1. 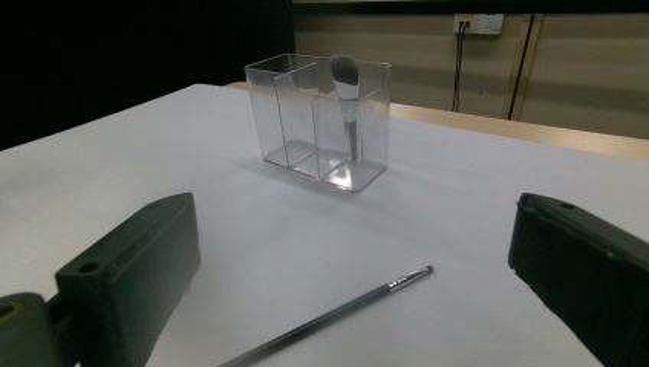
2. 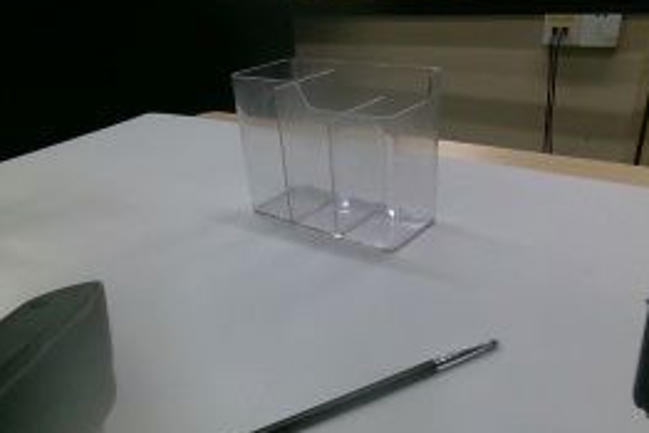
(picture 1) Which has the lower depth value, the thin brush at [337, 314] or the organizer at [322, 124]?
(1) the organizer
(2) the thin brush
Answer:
2
